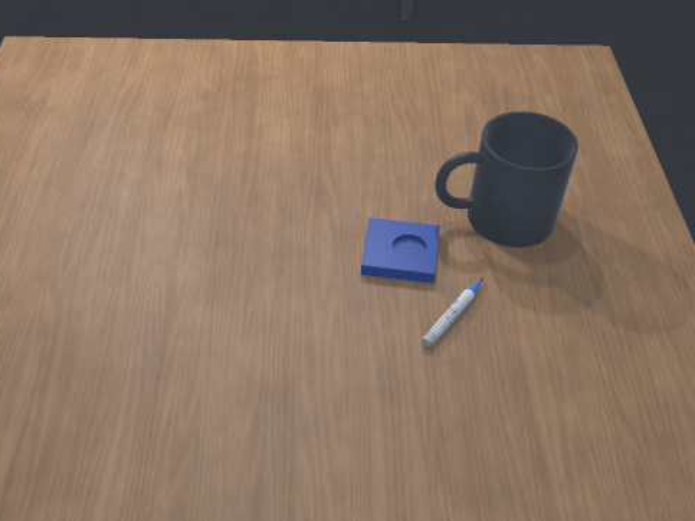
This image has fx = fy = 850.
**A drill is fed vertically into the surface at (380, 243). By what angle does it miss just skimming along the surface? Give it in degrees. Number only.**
90

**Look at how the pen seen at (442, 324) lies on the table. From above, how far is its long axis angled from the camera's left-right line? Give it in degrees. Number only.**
54

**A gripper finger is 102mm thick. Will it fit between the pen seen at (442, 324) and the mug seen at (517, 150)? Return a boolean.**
False

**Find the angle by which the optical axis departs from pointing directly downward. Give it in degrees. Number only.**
44

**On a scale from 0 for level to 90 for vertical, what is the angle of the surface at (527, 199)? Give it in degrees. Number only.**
90

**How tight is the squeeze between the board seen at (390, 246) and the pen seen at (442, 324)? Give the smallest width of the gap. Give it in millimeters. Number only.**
27

